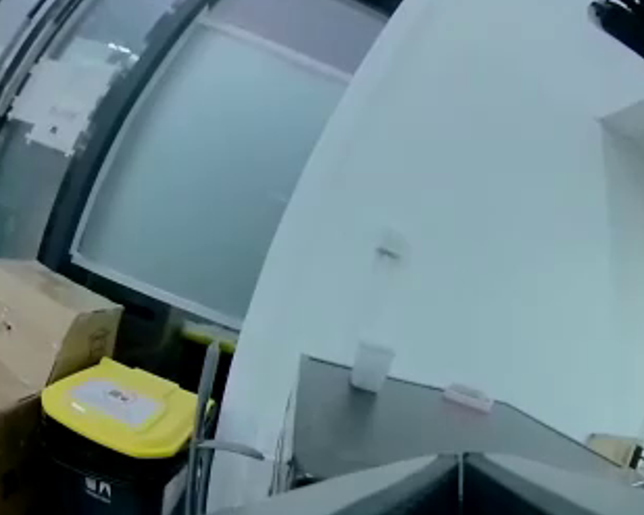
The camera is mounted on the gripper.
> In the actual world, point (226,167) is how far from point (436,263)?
955 mm
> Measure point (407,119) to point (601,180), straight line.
1047 mm
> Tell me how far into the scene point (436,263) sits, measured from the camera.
1076 mm
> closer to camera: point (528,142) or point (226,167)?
point (528,142)
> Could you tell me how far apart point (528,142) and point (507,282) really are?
636 mm
